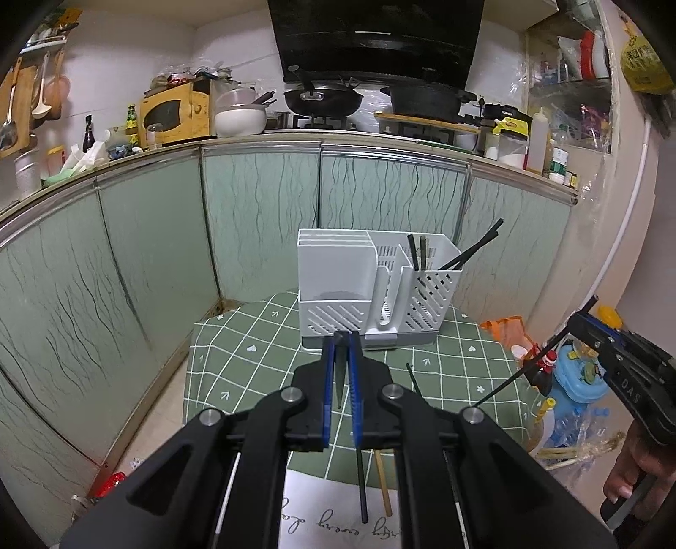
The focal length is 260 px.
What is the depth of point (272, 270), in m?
0.970
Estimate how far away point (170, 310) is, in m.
0.768
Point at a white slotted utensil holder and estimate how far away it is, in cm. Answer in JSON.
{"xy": [360, 283], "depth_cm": 36.5}
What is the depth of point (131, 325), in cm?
58.1
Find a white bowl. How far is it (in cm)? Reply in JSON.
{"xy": [247, 119], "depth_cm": 69.5}
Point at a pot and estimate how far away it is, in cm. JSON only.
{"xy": [435, 101], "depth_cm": 73.2}
